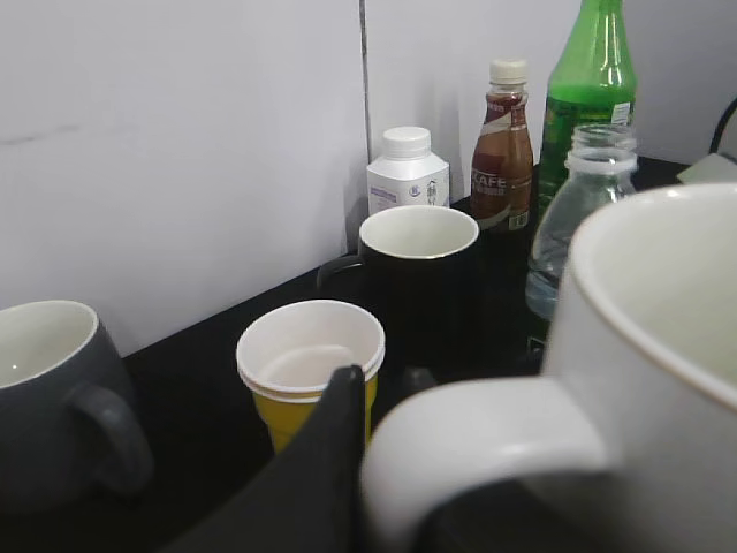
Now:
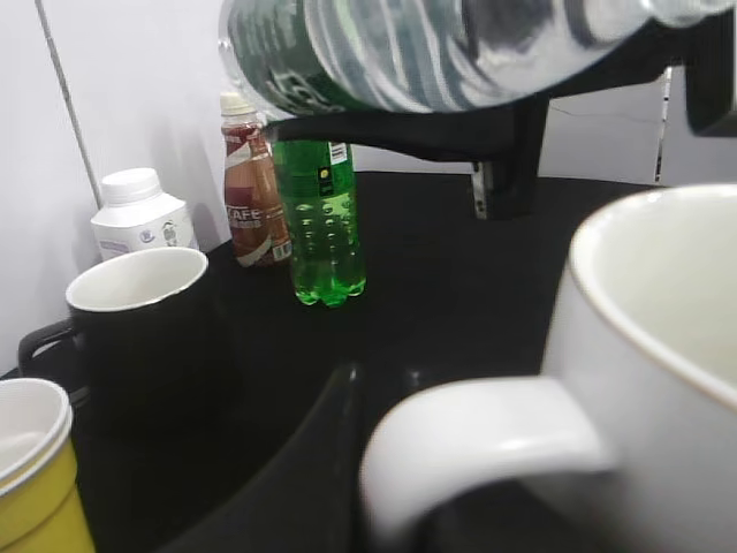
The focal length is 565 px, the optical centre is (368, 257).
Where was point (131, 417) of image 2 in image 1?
[392, 349]
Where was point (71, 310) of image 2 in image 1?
[363, 248]
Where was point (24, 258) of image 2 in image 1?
[309, 191]
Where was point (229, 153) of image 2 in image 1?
[489, 121]
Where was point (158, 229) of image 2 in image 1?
[424, 186]
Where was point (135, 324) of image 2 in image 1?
[416, 273]
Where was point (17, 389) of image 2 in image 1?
[335, 310]
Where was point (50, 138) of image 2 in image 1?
[345, 90]
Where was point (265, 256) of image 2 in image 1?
[501, 223]
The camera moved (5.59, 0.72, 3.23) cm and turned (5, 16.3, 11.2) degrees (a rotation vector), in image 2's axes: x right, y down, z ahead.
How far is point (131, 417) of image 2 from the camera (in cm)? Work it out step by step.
Same point in image 1: (392, 349)
Lens distortion: small
Without the rotation = (392, 349) rotated by (-5, -16.3, -11.2) degrees = (252, 413)
Parallax in x = 252 - 131 = 121 px
Pixels from centre = 252 - 368 = -116 px
Depth = (focal length * move right - pixels from centre * move ahead) / parallax = (565 * 5.59 - (-116) * 3.23) / 121 = (3158.35 - (-374.68)) / 121 = 3533.03 / 121 = 29.2 cm
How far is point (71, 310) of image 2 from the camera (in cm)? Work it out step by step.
Same point in image 1: (363, 248)
Lens distortion: small
Without the rotation = (363, 248) rotated by (-5, -16.3, -11.2) degrees = (201, 316)
Parallax in x = 201 - 71 = 130 px
Pixels from centre = 201 - 368 = -167 px
Depth = (focal length * move right - pixels from centre * move ahead) / parallax = (565 * 5.59 - (-167) * 3.23) / 130 = (3158.35 - (-539.41)) / 130 = 3697.76 / 130 = 28.4 cm
